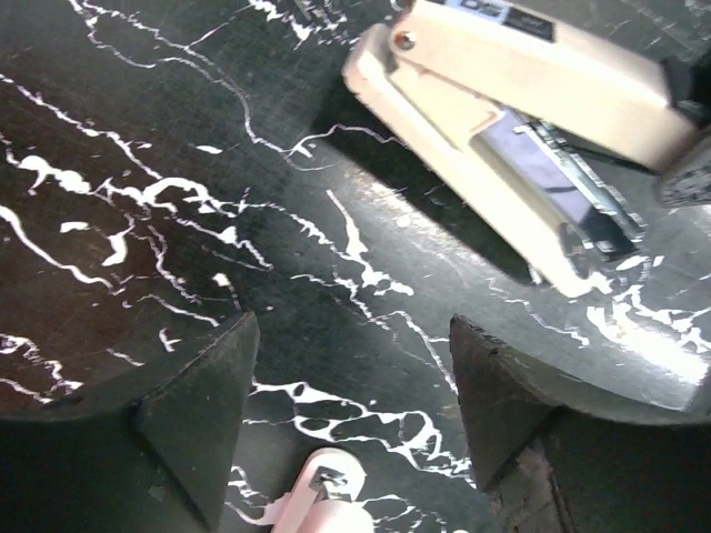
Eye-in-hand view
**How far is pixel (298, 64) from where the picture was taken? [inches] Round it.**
8 in from the camera.

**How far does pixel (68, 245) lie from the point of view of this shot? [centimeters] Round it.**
It's 19 cm away.

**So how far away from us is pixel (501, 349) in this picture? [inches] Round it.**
4 in from the camera.

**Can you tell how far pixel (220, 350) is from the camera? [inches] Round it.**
Close to 4 in.

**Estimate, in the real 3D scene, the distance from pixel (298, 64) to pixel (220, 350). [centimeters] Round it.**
Roughly 14 cm.

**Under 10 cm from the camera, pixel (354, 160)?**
no

